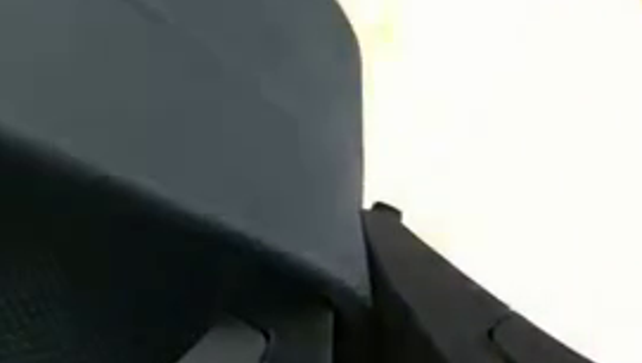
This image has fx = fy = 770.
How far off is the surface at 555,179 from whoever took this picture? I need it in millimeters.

Approximately 383 mm

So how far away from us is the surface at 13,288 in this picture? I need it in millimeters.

Approximately 125 mm

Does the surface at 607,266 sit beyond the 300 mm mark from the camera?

Yep

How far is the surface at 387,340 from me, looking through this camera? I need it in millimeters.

Approximately 82 mm

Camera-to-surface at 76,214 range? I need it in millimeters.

Approximately 127 mm

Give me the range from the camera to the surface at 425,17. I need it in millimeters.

Approximately 368 mm

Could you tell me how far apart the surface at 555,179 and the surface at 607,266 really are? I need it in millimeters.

Approximately 48 mm

